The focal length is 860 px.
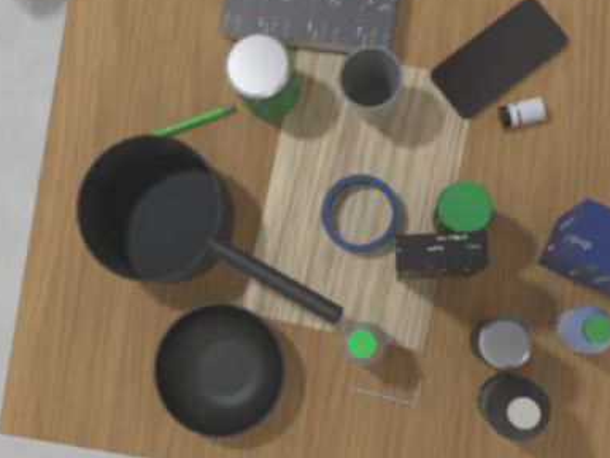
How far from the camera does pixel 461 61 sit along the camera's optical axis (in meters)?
1.04

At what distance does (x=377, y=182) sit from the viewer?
1016 mm

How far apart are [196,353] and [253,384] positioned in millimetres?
79

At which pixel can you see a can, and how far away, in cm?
[501, 342], 87.4 cm

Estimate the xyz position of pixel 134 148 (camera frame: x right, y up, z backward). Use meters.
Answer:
(-0.203, 0.095, -1.017)

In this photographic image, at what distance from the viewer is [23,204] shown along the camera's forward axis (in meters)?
1.89

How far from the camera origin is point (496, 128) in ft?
3.39

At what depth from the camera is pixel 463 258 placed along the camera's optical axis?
844 mm

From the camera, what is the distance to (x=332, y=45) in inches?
41.12

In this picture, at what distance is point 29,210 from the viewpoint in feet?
6.19

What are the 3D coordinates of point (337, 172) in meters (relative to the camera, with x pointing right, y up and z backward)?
(0.040, 0.069, -1.046)

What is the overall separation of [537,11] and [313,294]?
44.1 cm

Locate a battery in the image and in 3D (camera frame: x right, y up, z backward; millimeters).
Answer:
(521, 113), at (253, 134, -1007)

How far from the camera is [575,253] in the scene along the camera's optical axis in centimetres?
85.2
